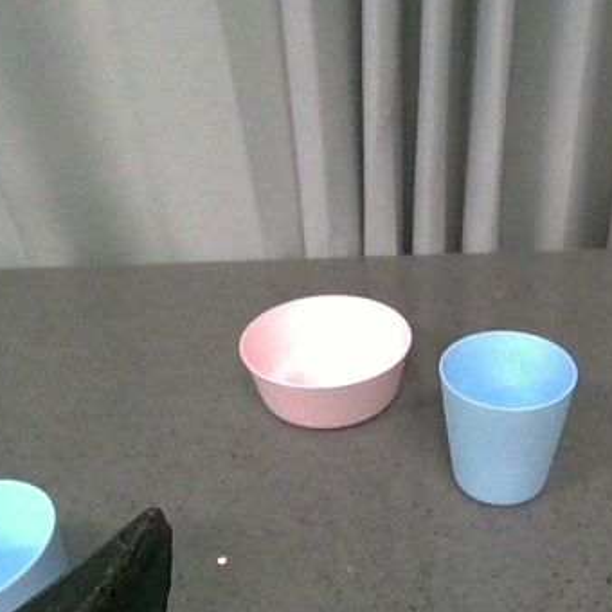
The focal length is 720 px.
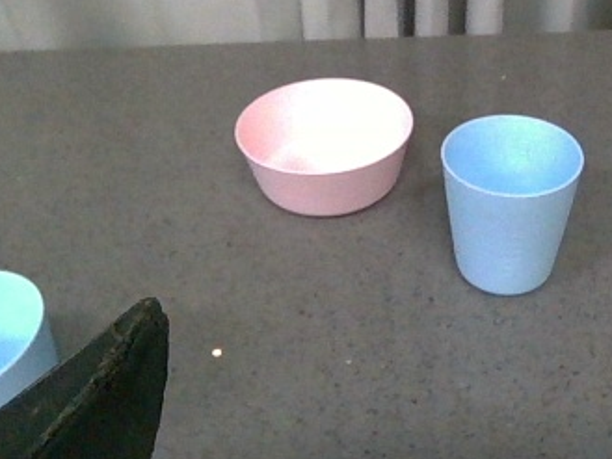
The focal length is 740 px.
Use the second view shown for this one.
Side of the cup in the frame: right.
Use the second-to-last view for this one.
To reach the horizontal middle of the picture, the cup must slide left.
